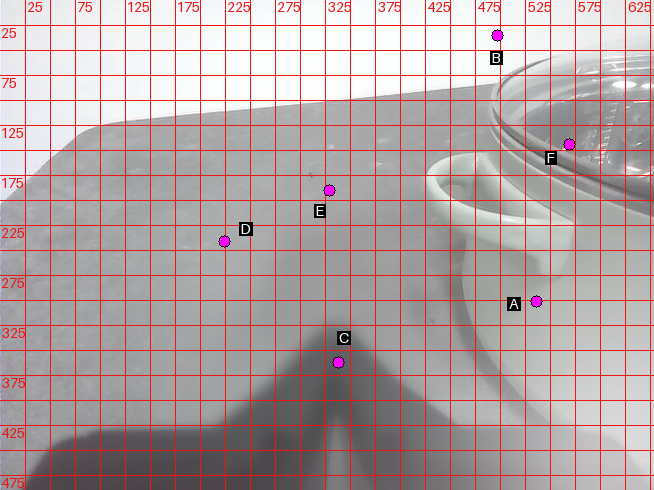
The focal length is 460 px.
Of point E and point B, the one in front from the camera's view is point E.
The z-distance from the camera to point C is 10.7 centimetres.
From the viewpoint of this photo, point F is 28.4 centimetres away.
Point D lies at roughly 41.4 centimetres from the camera.
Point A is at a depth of 19.4 centimetres.
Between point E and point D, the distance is 12.7 centimetres.
